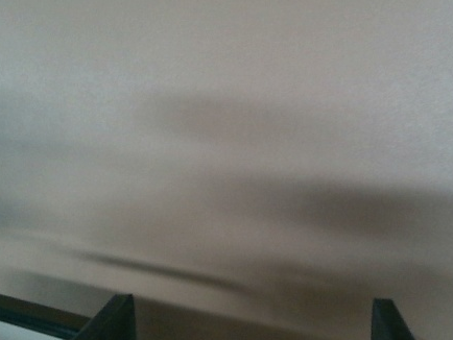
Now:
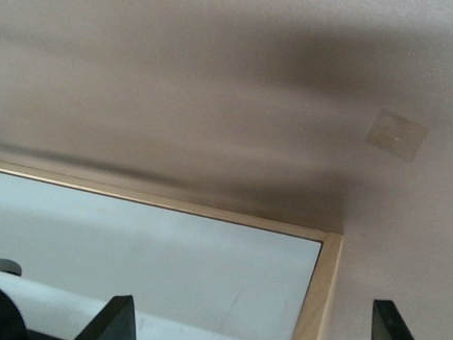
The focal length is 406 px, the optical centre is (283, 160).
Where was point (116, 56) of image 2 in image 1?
[190, 277]
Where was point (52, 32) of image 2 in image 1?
[144, 257]
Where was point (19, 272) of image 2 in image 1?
out of view
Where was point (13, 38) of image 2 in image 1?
[113, 259]
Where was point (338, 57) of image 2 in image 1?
[361, 287]
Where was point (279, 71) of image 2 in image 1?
[315, 296]
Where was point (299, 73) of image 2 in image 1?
[331, 298]
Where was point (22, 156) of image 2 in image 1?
out of view
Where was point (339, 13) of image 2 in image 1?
[360, 255]
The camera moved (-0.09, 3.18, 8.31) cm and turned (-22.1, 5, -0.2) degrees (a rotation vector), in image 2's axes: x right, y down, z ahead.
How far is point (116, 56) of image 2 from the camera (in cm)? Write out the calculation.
Match in image 1: (190, 277)
Lens distortion: small
Without the rotation = (190, 277) rotated by (22.1, -5, 0.2) degrees = (155, 118)
Shift in y = 118 - 56 = 62 px
Pixels from centre = 118 - 160 = -42 px
Depth = (focal length × move down - pixels from centre × move ahead) / shift = (406 × 3.18 - (-42) × 8.31) / 62 = (1291.08 - (-349.02)) / 62 = 1640.1 / 62 = 26.5 cm
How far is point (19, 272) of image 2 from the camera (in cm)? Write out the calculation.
Match in image 1: out of view, so can't triangulate
Depth by eye ≈ 21.9 cm
